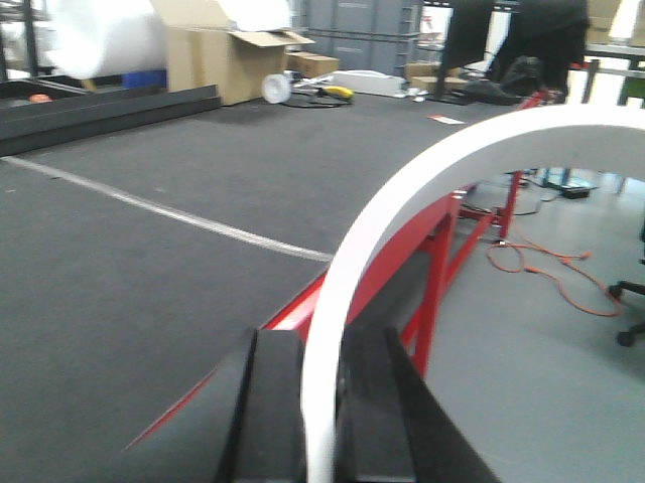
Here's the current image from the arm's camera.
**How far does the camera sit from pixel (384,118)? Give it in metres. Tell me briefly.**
Roughly 1.85 m from the viewpoint.

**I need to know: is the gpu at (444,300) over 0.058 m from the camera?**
I can't see the gpu here.

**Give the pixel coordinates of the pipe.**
(423,171)

